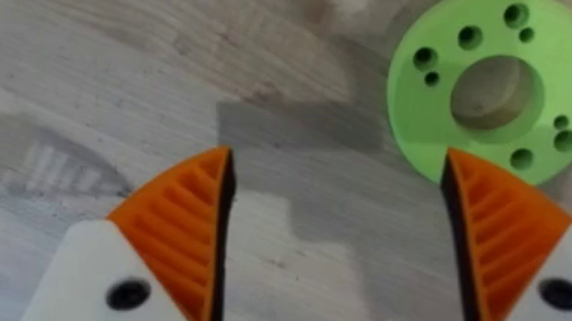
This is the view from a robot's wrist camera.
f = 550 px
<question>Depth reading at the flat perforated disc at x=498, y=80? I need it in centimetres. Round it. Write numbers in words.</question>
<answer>twenty-three centimetres</answer>
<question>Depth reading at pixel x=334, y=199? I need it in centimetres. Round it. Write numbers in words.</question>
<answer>twenty-seven centimetres</answer>
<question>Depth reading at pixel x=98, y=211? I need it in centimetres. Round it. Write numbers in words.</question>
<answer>twenty-nine centimetres</answer>
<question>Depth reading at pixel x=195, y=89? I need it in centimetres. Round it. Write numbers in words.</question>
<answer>twenty-five centimetres</answer>
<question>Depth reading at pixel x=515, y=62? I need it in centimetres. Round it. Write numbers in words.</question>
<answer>twenty-three centimetres</answer>
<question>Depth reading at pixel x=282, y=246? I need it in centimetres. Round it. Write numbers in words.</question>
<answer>twenty-eight centimetres</answer>
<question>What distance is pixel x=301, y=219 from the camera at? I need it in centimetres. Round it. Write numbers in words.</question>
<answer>twenty-seven centimetres</answer>
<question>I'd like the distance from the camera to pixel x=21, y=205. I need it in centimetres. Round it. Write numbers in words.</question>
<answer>twenty-nine centimetres</answer>
